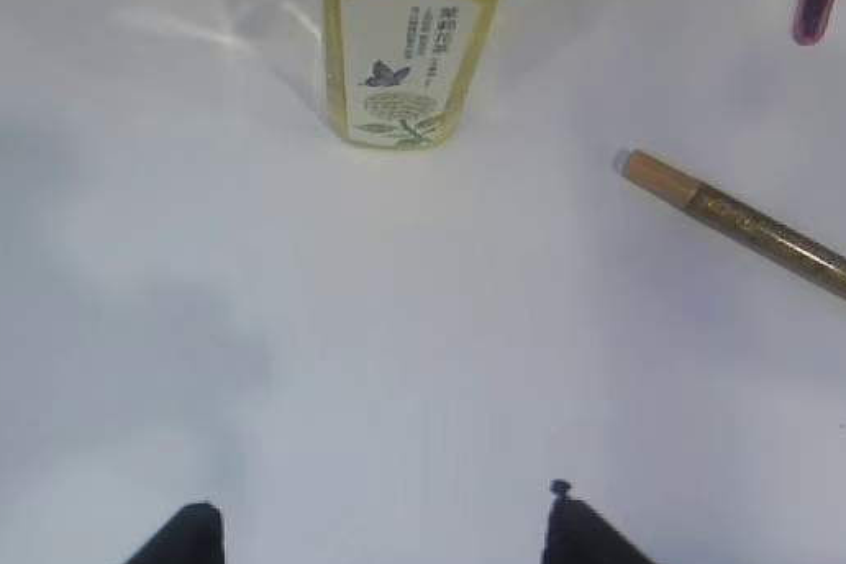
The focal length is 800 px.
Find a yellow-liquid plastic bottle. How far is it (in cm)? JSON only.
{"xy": [405, 38], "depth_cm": 27.0}
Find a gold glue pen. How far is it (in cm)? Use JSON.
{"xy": [832, 271], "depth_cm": 35.6}
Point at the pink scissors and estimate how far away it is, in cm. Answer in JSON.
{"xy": [817, 5], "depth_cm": 38.4}
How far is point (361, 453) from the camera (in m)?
0.350
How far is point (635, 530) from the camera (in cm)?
34.9
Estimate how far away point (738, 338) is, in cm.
36.2
